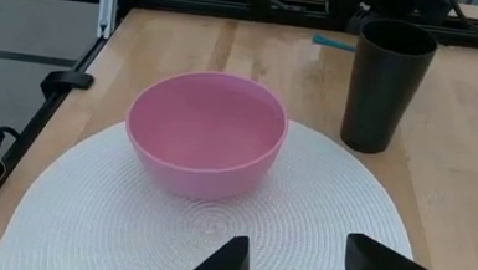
- If a hand at the photo's centre reaches for the black cup, does it go right or left?
1. left 2. right
- 2
- Which of left or right would make the claim 'the black cup isn't on the gripper's ___' a lie, judging by the camera view?
1. left 2. right
- 2
